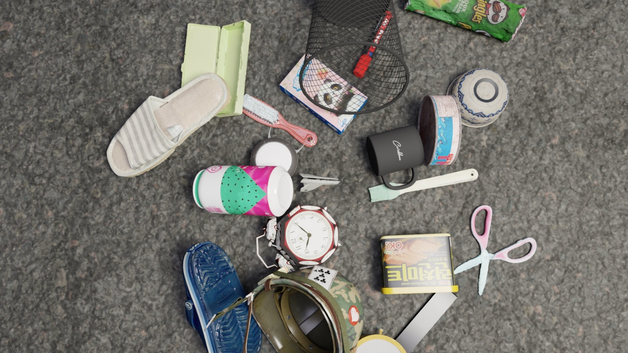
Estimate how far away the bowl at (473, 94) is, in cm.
87.0
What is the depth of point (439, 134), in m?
0.802
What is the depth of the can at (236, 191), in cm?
80.7
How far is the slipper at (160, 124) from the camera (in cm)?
84.3
